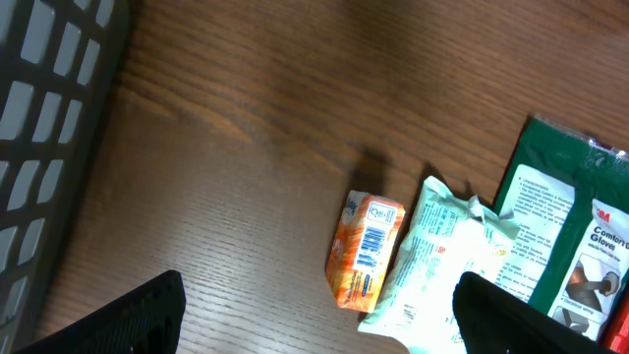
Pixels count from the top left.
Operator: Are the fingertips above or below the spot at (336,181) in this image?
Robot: In the image, the fingertips are below the spot at (336,181).
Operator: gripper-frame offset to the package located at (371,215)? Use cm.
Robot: Go 3.5cm right, 3.9cm down and 10.1cm forward.
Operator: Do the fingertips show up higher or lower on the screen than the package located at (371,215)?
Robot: The fingertips are lower in the camera image.
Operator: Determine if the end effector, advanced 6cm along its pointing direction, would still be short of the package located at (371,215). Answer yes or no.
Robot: Yes
